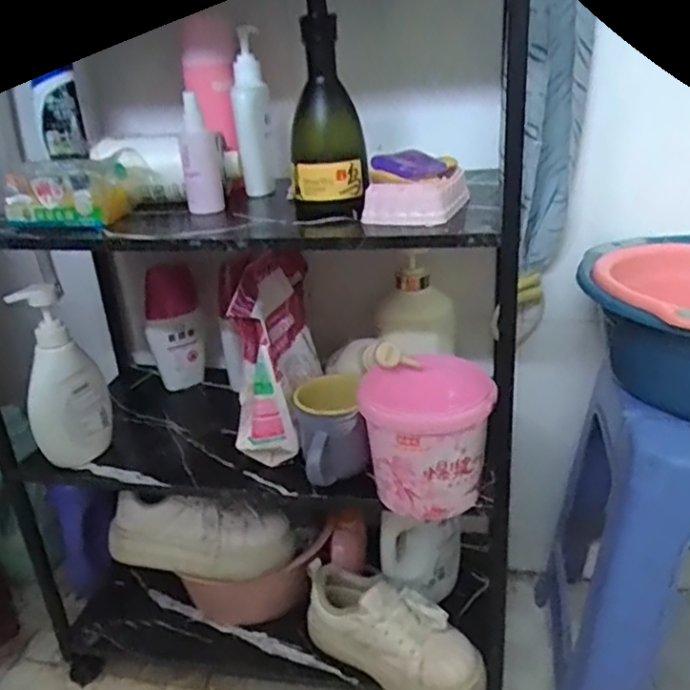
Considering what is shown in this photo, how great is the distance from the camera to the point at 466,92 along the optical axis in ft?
2.53

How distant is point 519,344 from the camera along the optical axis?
905 millimetres

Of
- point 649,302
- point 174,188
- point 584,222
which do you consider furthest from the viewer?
point 584,222

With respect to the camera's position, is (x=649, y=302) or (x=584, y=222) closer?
(x=649, y=302)

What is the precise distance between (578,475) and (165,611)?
0.63m

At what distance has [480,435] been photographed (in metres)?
0.64

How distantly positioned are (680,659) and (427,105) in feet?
2.56

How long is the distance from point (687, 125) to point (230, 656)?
90.1 centimetres

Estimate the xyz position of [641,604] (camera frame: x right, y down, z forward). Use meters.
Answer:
(0.291, 0.255, 0.645)

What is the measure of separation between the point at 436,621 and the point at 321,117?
60.1 cm

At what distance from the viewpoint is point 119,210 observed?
740mm

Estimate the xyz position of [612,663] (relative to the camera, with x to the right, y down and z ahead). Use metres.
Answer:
(0.274, 0.327, 0.674)

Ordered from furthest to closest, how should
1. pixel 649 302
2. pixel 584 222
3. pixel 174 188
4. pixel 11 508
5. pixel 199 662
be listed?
pixel 11 508 > pixel 199 662 > pixel 584 222 > pixel 174 188 > pixel 649 302

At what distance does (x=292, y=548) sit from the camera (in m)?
0.87

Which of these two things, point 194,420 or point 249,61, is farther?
point 194,420

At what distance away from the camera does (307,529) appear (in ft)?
3.01

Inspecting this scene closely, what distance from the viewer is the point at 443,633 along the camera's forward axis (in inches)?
31.45

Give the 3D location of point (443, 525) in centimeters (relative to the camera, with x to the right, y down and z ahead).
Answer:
(13.5, 24.7, 90.0)

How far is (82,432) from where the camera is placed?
797 millimetres

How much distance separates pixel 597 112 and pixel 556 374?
356 millimetres

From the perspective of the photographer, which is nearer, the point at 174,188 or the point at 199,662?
the point at 174,188

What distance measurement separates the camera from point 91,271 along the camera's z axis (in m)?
1.05

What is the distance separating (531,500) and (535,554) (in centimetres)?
9.9
